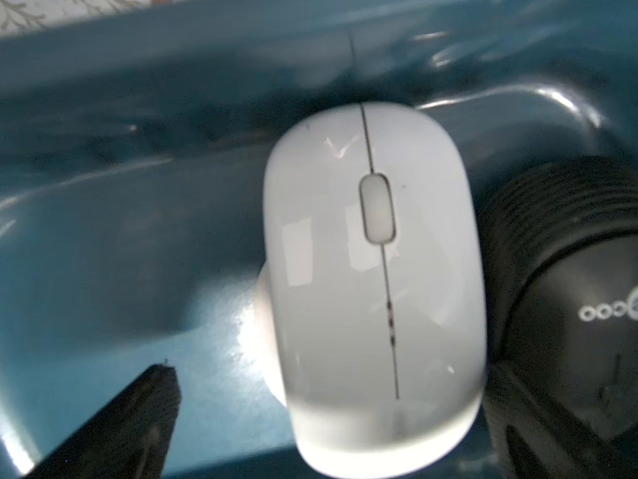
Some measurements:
Should the hand be moved left or right to match up with the dark teal storage box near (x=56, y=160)?
Left
From fingertips to the white mouse, what's the distance? No need to be exact.
Approx. 6 cm
The dark teal storage box is how far from the camera? No need to be exact.
Approx. 9 cm
